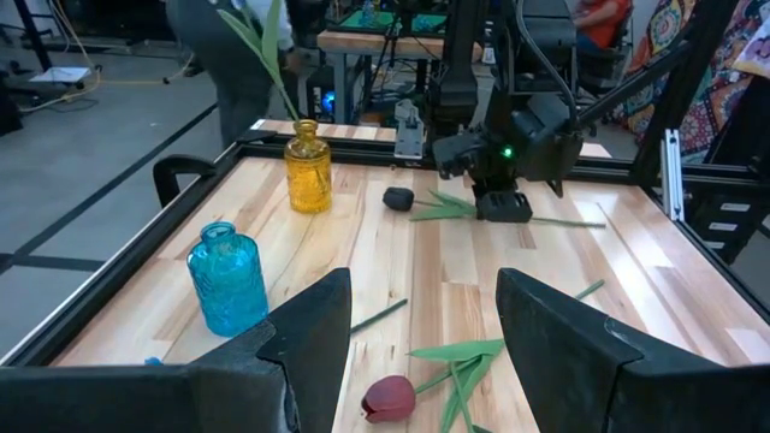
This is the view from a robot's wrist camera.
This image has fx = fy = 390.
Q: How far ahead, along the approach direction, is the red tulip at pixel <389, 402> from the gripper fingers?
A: 5.6in
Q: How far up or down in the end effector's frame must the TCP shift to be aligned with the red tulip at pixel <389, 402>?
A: 7.2in down
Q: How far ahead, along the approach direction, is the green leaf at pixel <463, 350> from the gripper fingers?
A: 8.3in
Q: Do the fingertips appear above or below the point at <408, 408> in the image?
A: above
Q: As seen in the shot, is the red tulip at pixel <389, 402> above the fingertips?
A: no
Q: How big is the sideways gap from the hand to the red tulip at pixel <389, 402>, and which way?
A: 0.4in to the left
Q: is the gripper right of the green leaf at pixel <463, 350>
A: no
